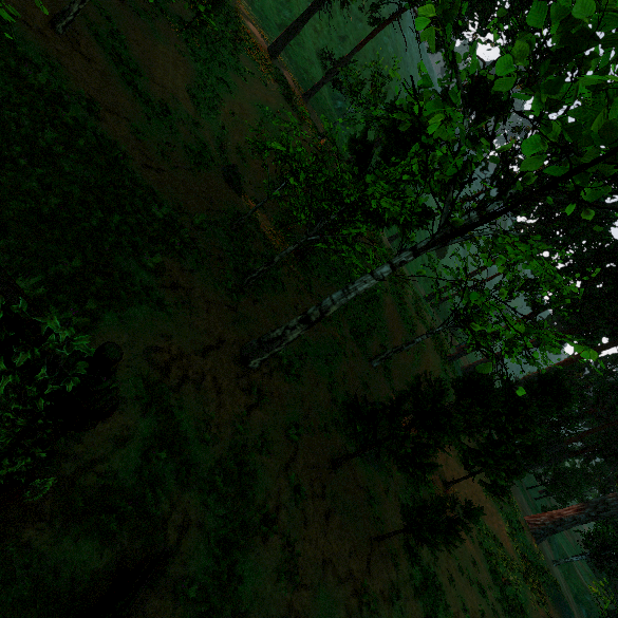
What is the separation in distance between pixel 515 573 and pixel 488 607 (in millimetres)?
6710

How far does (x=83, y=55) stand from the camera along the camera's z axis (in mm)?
11510

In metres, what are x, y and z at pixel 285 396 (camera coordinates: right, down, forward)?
(-0.82, 3.03, 11.75)

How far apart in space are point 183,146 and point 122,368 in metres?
11.7

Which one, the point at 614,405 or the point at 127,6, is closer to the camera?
the point at 127,6

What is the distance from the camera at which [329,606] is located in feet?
28.4

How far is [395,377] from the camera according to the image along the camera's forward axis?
1035 inches

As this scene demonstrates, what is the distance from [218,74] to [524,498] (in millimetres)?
50681

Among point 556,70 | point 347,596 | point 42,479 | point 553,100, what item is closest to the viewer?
point 42,479

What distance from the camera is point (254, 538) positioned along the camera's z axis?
7.86m

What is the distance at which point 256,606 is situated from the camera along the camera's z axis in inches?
276

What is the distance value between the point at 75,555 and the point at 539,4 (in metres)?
8.97

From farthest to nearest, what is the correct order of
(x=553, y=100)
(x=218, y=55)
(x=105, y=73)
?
(x=218, y=55) > (x=105, y=73) > (x=553, y=100)

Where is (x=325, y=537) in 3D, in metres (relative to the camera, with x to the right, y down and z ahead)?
(0.48, 6.64, 9.98)

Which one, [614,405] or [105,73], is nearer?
[105,73]

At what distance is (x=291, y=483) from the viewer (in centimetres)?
981

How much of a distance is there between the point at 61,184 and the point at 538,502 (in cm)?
6530

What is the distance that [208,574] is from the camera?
21.6 ft

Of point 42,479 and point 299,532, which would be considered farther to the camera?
point 299,532

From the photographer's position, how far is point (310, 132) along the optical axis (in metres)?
26.4

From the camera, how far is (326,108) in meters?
38.3

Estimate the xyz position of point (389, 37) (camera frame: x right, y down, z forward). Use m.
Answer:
(15.15, -51.53, 63.72)

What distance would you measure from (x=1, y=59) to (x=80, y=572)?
11267 mm
